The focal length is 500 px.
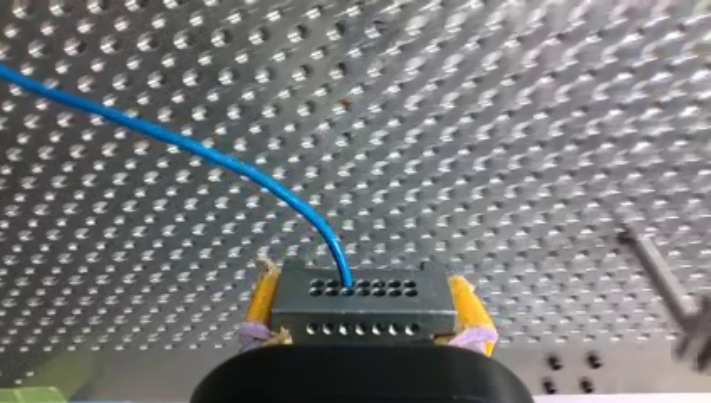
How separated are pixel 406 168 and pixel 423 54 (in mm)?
67

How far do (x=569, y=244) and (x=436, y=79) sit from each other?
142mm

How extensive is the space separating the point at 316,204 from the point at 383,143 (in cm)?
5.9

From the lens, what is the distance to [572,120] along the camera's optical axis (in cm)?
27.8

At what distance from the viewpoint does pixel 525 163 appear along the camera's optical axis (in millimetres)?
294

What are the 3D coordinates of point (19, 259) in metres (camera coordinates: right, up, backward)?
(-0.234, -0.030, -0.351)

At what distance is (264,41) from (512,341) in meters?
0.270

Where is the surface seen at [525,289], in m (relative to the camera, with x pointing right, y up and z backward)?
(0.116, -0.051, -0.349)

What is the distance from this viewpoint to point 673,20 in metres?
0.247

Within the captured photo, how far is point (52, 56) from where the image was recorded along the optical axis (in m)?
0.269

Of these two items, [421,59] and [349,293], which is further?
[421,59]

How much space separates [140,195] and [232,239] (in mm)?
63

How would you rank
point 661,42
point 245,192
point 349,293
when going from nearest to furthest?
point 349,293, point 661,42, point 245,192

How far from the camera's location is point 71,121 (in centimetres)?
29.3

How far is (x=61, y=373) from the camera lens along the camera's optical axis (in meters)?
0.415

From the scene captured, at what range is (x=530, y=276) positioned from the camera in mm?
339

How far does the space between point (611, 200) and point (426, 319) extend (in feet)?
0.783

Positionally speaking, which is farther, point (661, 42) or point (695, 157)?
point (695, 157)

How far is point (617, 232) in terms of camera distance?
1.042ft

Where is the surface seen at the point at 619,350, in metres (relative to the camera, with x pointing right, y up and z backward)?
(0.194, -0.099, -0.375)

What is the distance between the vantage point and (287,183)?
30.9 centimetres

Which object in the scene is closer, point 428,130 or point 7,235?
point 428,130

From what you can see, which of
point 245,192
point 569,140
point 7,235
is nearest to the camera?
point 569,140
